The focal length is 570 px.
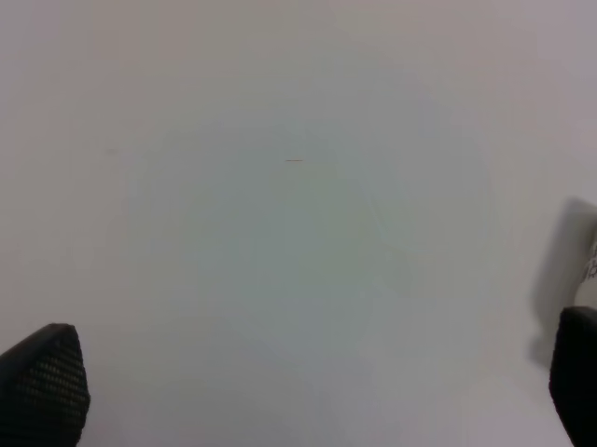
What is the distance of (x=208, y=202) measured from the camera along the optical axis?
428 millimetres

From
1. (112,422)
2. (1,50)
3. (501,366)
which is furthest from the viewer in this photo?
(1,50)

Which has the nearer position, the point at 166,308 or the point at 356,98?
the point at 166,308

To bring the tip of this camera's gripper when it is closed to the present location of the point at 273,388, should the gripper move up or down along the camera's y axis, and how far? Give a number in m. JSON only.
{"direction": "down", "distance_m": 0.075}

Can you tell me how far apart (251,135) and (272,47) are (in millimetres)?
107

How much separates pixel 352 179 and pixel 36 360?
1.181ft

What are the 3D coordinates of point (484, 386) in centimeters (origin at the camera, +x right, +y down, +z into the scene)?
(11.7, 10.3, 36.7)

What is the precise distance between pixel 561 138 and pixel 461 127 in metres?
0.09

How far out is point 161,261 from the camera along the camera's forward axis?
398 mm

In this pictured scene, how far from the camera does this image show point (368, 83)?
1.665ft

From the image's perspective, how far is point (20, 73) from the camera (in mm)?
481

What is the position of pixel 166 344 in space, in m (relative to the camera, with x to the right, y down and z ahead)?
(-0.086, 0.077, 0.367)

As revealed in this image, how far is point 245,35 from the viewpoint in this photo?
528mm

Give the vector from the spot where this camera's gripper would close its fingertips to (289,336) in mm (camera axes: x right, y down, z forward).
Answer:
(-11, 46, 255)

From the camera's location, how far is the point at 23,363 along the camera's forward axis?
0.10m

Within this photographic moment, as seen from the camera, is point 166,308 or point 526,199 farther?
point 526,199

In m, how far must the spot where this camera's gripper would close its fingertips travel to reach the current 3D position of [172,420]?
0.25

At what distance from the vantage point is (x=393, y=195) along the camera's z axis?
444mm

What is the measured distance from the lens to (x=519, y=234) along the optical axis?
17.01 inches

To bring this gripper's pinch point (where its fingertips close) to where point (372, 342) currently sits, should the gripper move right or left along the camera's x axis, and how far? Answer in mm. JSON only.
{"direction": "right", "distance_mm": 44}

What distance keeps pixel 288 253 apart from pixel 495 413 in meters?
0.17

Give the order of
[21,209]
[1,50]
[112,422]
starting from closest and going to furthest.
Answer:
1. [112,422]
2. [21,209]
3. [1,50]

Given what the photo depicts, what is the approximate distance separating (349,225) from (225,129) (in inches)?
5.21

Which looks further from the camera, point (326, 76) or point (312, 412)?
point (326, 76)

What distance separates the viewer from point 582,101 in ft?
1.68

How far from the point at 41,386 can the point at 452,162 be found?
0.41 m

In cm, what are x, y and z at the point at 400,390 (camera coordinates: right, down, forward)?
(6.3, 10.5, 36.1)
